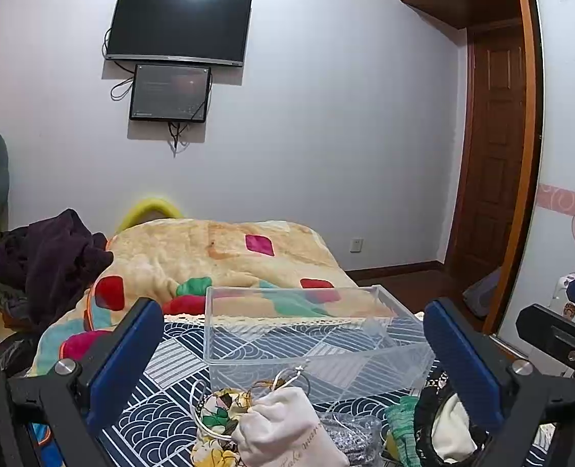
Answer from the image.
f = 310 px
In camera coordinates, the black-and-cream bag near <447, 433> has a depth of 19 cm.
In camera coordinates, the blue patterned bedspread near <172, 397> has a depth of 29 cm.
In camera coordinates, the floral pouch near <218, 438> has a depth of 23 cm.
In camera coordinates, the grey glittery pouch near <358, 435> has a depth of 23 cm.
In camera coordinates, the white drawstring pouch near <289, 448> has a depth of 21 cm.
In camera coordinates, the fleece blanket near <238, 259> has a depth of 83 cm.
